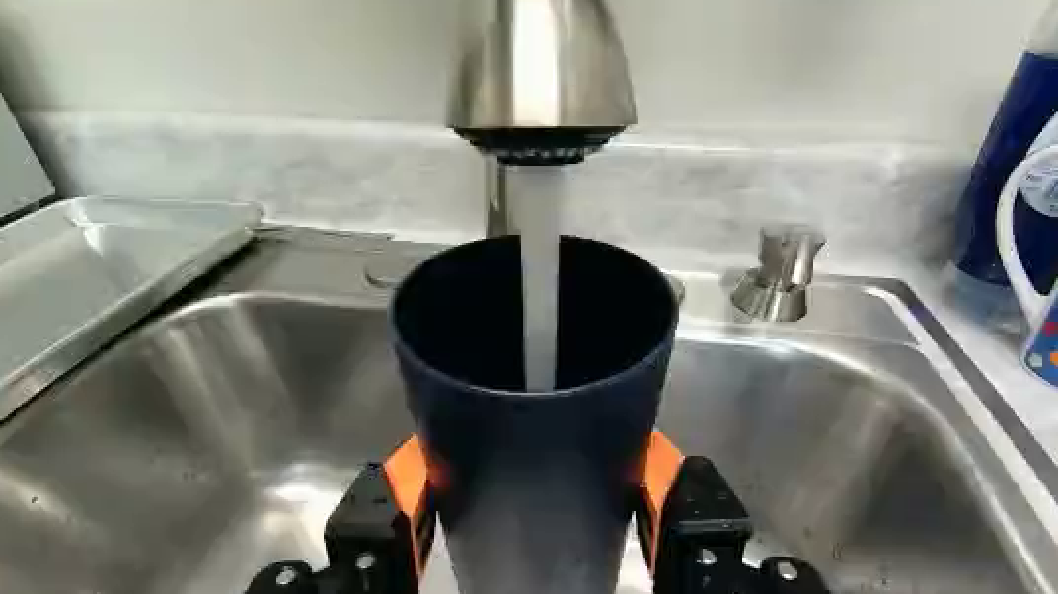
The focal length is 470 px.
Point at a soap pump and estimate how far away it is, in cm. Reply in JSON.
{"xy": [782, 275], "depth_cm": 33.3}
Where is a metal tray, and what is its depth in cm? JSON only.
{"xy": [60, 289], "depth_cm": 37.8}
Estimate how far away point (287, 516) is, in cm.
44.0
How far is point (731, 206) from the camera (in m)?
0.40
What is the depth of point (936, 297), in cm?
36.7
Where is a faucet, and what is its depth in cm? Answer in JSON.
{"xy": [545, 42], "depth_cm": 11.6}
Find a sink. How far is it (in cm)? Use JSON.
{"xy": [180, 454], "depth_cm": 37.3}
